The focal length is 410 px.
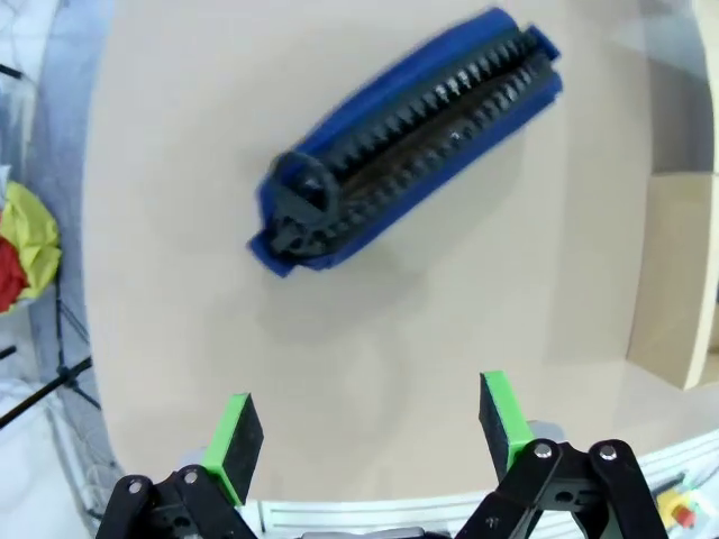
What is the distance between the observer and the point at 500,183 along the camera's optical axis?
29.8 centimetres

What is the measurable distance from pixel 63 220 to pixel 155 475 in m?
1.091

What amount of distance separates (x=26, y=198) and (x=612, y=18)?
1413 mm

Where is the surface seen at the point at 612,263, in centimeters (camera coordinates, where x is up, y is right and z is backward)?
(1.1, 22.8, -32.0)

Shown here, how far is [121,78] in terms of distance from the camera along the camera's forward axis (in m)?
0.255

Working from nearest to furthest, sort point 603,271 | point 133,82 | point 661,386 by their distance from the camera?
point 133,82 < point 603,271 < point 661,386

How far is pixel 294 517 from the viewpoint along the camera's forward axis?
491 millimetres

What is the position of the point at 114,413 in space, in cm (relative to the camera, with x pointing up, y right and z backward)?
(-12.3, -21.9, -30.0)

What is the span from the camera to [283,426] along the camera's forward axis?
1.034 feet

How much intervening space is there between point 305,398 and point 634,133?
14.86 inches

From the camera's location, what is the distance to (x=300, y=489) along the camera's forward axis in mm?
327

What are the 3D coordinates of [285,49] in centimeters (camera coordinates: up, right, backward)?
(16.7, -5.6, -26.7)

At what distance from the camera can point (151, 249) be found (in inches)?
11.04

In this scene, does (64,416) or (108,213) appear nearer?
(108,213)

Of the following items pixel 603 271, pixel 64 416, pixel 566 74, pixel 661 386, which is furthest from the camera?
pixel 64 416

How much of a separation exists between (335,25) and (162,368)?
30.2 centimetres

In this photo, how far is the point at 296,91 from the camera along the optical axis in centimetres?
27.3

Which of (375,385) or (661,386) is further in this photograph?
(661,386)

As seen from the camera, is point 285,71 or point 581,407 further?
point 581,407

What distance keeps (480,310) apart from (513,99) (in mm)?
172

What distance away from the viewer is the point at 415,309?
12.12 inches

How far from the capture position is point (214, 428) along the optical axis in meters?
0.310
